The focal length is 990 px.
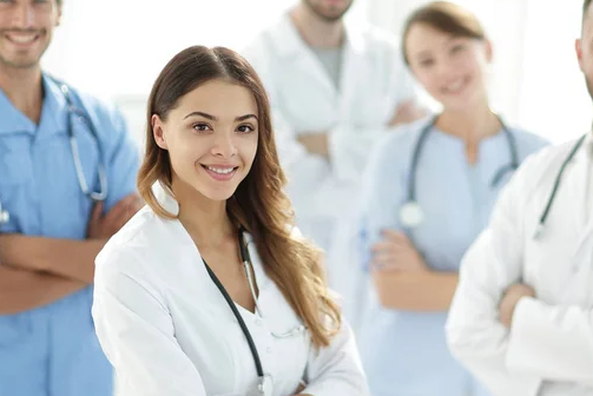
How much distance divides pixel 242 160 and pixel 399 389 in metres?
1.28

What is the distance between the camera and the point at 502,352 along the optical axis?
2.12 metres

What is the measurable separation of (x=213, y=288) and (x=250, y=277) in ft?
0.35

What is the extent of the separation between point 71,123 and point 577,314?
3.92ft

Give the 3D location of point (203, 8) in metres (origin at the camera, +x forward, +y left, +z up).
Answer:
(5.04, 0.48, 0.97)

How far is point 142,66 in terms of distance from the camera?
503cm

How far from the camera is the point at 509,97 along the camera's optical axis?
4794mm

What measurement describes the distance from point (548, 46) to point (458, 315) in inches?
108

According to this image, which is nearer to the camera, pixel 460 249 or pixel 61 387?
pixel 61 387

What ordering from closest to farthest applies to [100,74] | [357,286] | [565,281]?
[565,281], [357,286], [100,74]

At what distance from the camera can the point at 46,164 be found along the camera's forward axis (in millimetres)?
2244

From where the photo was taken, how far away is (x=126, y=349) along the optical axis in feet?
5.26

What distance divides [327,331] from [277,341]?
129mm

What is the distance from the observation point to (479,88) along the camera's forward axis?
9.20 ft

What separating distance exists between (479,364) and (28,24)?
4.08 ft

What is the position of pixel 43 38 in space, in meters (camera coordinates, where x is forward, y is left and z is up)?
(2.21, 0.57, 0.36)

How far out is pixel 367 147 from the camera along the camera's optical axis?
3.45 m

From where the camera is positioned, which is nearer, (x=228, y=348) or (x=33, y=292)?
(x=228, y=348)

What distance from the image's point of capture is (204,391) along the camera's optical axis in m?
1.62

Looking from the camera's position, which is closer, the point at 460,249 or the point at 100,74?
the point at 460,249

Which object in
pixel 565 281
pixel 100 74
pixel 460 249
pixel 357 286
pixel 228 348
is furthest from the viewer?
pixel 100 74

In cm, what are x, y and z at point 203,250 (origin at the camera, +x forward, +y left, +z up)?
(177, 17, -9)

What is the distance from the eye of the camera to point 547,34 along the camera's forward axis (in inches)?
183
